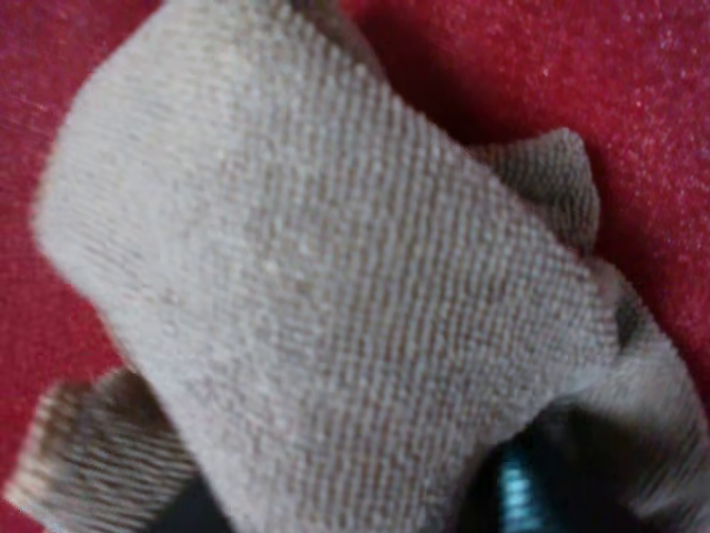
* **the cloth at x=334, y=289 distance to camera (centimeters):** 8.2
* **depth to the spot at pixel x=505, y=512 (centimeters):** 7.7
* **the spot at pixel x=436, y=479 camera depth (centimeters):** 8.3
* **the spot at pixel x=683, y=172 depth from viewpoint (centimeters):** 11.2
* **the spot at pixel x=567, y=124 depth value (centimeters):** 11.2
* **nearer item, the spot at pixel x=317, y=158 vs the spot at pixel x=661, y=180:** spot at pixel x=317, y=158
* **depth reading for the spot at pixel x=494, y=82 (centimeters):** 11.0
